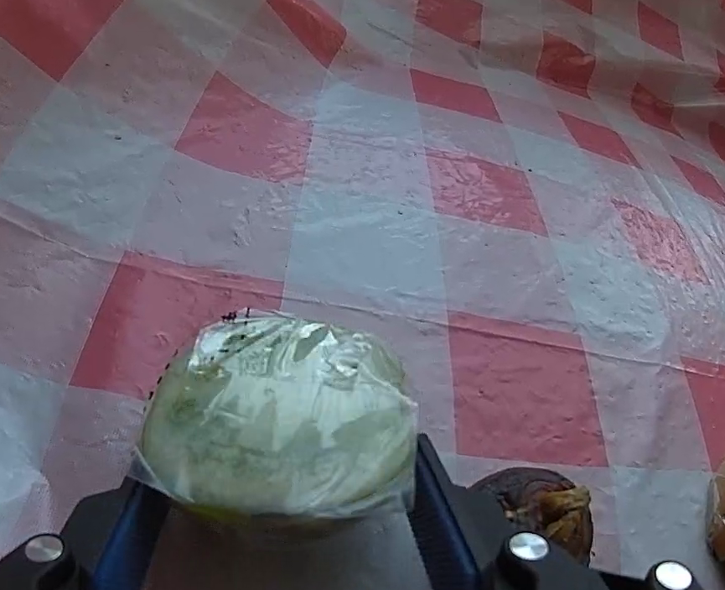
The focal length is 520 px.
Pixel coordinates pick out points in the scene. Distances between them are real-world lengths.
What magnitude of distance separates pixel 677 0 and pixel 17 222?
61.8 centimetres

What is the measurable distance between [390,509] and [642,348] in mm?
153

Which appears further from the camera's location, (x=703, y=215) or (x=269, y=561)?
(x=703, y=215)

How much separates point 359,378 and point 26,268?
0.12 m

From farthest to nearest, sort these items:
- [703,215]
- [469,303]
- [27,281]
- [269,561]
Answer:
[703,215]
[469,303]
[27,281]
[269,561]

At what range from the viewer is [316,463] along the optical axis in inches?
3.61

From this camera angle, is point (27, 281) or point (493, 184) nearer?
point (27, 281)

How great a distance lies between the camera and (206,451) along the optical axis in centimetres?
9.0

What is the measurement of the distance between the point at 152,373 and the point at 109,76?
0.13 metres

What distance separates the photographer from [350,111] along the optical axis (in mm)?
268

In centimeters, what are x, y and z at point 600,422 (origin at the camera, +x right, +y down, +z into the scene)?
(8.4, 4.3, 16.3)

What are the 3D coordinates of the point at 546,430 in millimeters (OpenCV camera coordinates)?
(61, 42, 156)

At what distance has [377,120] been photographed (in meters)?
0.27

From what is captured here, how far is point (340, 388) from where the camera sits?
4.11 inches

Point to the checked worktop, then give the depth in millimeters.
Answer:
(375,189), 222 millimeters

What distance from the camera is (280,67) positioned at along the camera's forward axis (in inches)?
9.99

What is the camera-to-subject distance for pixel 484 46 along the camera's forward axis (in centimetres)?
37.3

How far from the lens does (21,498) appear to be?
0.10 metres
